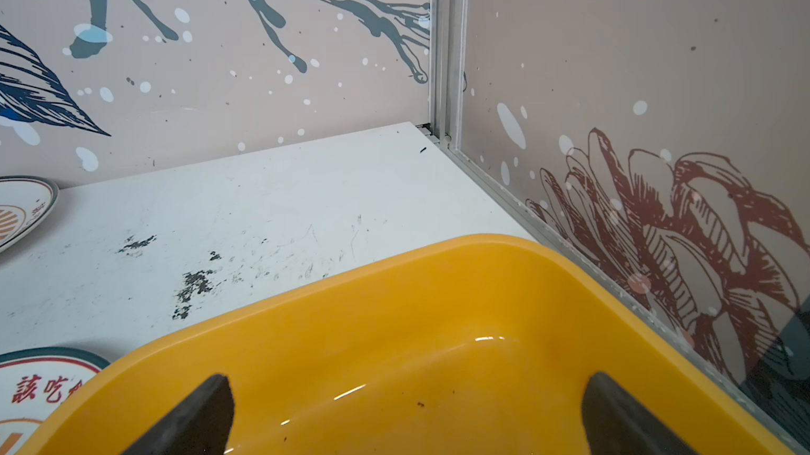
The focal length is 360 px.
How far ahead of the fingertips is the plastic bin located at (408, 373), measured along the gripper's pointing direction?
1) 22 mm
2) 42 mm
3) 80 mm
3
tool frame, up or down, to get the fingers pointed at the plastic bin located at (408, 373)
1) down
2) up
1
